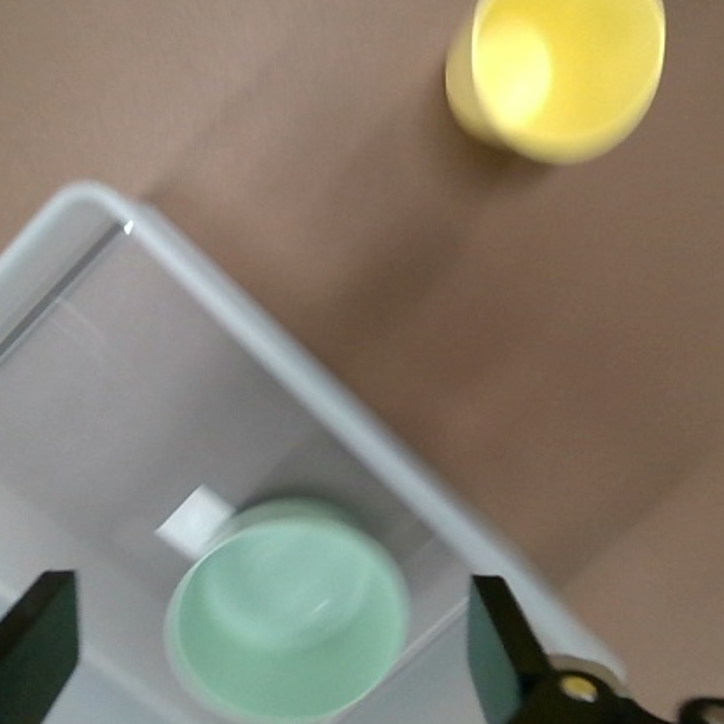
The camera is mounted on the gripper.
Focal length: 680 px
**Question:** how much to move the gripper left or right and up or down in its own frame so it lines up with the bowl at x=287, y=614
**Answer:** left: 0.8 centimetres, down: 12.3 centimetres

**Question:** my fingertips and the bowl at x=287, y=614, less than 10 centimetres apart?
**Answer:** nope

